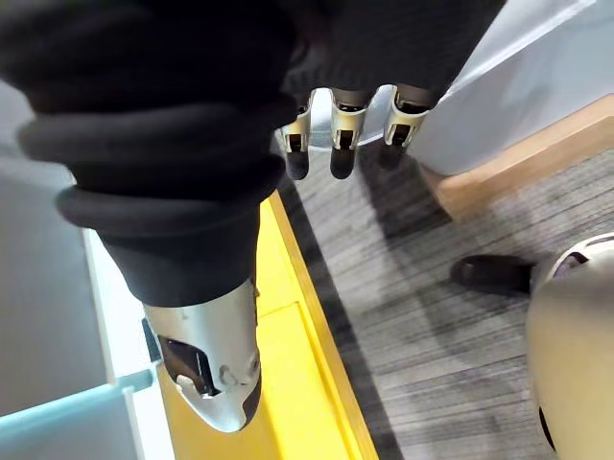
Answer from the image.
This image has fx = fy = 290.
the point at (356, 132) camera depth: 14.9 cm
the point at (112, 242) camera range: 6.5 cm
the point at (259, 295) distance from lens: 51.1 cm
the point at (155, 300) observed depth: 7.7 cm
the point at (408, 434) observed depth: 57.7 cm
proximity winner the point at (181, 330) vs the point at (303, 401): the point at (181, 330)
